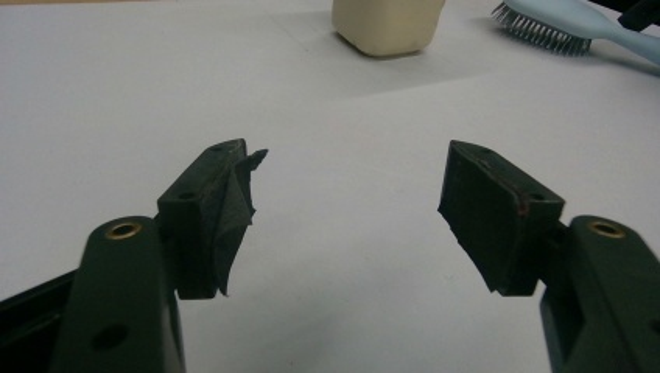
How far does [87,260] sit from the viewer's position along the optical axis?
0.209 feet

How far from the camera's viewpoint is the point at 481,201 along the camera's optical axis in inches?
3.52

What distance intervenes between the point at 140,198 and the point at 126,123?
0.066 m

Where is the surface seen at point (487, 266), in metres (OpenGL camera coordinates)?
(0.042, -0.021, -0.088)

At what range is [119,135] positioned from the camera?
193 millimetres

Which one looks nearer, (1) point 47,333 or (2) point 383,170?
(1) point 47,333

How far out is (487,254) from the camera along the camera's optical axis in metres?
0.088

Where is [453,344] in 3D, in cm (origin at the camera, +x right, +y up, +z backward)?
(4.8, -6.1, -12.9)

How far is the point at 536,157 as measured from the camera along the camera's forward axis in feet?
0.733

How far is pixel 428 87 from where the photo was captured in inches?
10.91

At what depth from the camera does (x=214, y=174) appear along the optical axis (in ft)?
0.281

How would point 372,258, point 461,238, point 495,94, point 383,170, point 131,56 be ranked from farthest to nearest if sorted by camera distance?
point 495,94
point 131,56
point 383,170
point 372,258
point 461,238

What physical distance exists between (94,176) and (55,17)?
0.227m

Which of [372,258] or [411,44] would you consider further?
[411,44]

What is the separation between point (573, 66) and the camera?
1.141ft

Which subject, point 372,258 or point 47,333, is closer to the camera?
point 47,333

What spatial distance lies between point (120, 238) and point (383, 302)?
0.334ft

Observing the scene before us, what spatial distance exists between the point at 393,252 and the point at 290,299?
52mm

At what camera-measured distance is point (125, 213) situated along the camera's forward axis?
15.5 cm

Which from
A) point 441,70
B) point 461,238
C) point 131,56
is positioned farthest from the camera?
point 441,70

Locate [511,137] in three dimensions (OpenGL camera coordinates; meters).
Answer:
(0.130, 0.035, -0.239)

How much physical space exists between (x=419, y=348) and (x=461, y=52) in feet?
1.014

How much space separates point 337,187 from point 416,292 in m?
0.068
